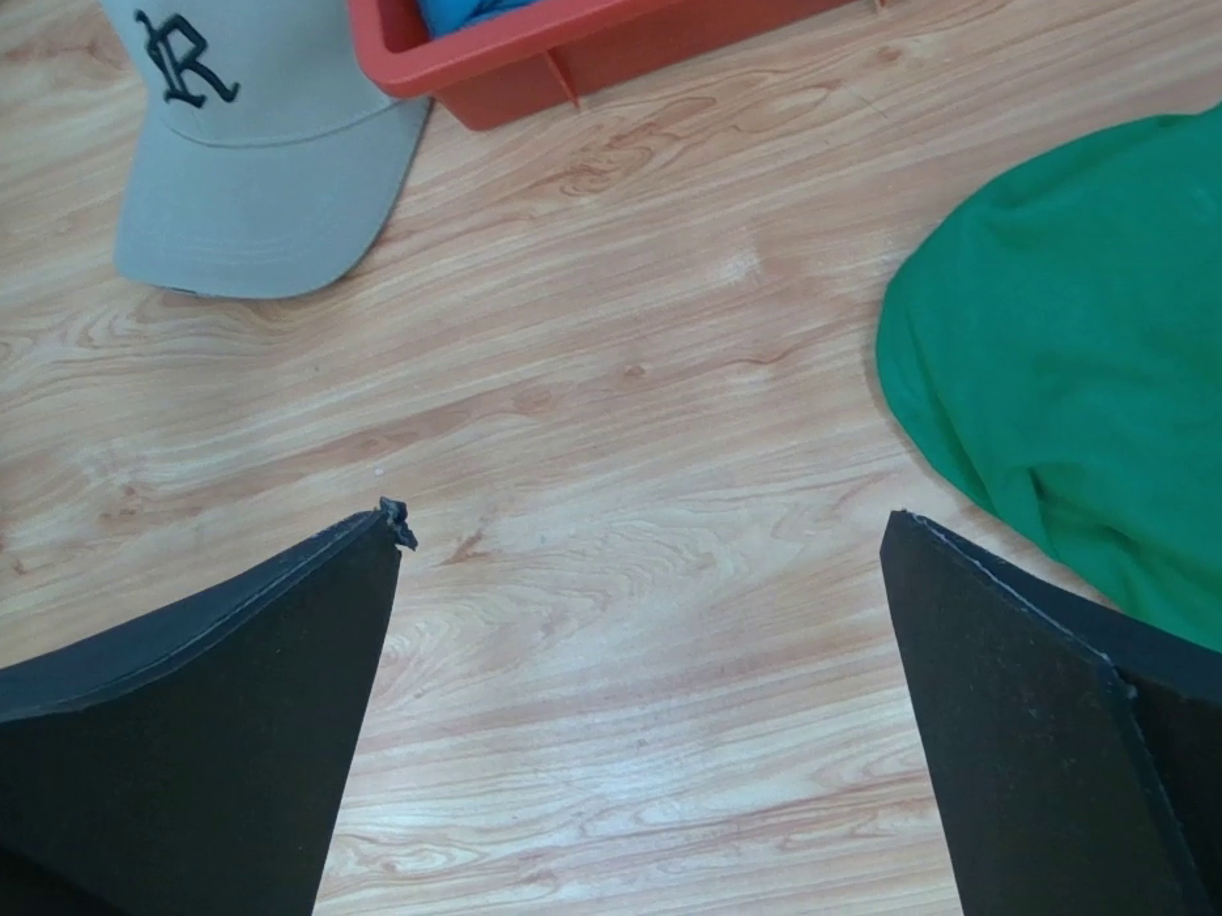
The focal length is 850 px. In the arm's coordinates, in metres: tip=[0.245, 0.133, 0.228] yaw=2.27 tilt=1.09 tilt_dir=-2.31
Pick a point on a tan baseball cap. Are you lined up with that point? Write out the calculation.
Tan baseball cap: pixel (256, 143)
Going straight down, the gripper lands at: (769, 579)
Gap right in the image ≈ -0.239 m
Gap up in the image ≈ 0.213 m
Image right, in the arm's axes = (cos(yaw), sin(yaw)) = (cos(2.27), sin(2.27)) = (-0.644, 0.765)
Image up, in the arm's axes = (-sin(yaw), cos(yaw)) = (-0.765, -0.644)
Move = gap right × image right + gap up × image up = -0.239 × (-0.644, 0.765) + 0.213 × (-0.765, -0.644) = (-0.009, -0.320) m
New position = tip + move = (0.245, 0.133) + (-0.009, -0.320) = (0.236, -0.187) m
Distance to move = √((-0.009)² + (-0.320)²) = 0.320 m
Lined up (within 0.02 m)? 0.320 ≥ 0.02, so no
